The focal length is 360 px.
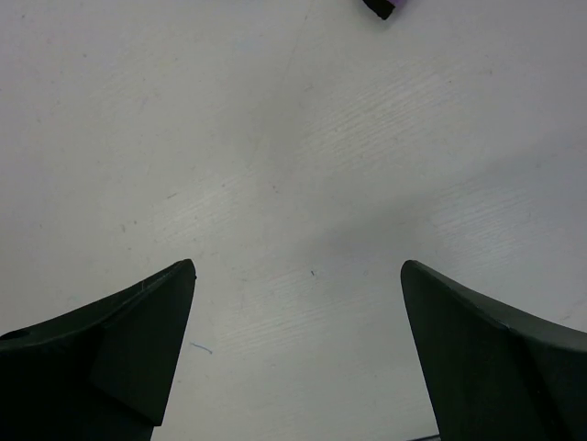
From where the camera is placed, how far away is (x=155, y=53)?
0.986 feet

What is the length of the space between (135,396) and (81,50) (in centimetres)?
33.6

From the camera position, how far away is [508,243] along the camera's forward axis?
0.255m

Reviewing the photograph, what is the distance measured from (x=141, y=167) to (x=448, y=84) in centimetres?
26.0

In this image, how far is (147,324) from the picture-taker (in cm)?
10.4

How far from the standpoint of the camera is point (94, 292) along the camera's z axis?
0.360 m

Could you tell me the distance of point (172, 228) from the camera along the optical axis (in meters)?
0.324

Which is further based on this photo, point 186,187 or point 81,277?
point 81,277

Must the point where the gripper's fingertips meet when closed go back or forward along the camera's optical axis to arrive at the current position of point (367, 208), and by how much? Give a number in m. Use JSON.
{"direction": "forward", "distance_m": 0.127}

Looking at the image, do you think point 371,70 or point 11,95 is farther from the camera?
point 11,95

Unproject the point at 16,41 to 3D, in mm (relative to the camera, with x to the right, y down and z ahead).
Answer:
(-267, -173, 335)

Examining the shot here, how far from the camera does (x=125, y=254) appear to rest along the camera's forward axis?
34.2 centimetres

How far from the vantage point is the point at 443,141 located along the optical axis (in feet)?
0.836

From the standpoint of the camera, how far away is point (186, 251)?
1.064 ft

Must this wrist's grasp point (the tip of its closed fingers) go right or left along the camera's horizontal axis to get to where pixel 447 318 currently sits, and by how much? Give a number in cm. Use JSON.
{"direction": "right", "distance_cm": 4.5}

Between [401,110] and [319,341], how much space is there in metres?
0.195

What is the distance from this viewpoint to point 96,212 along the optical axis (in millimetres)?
343

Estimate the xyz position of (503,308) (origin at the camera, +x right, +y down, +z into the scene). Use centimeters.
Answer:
(5.5, 2.2, 9.8)

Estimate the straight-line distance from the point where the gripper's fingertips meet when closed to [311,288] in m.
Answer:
0.154

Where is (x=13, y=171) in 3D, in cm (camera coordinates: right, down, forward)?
(-29.2, -5.6, 36.2)

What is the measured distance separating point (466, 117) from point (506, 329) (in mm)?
206

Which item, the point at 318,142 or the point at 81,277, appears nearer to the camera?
the point at 318,142

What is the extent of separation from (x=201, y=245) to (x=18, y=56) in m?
0.252

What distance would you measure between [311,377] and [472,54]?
27.9cm

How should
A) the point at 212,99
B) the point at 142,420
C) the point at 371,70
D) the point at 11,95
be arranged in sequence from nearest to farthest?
the point at 142,420 < the point at 371,70 < the point at 212,99 < the point at 11,95

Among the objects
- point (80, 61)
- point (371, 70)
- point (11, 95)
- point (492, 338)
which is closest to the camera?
point (492, 338)

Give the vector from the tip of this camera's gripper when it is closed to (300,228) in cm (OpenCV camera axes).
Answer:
(0.1, -1.6, 14.4)
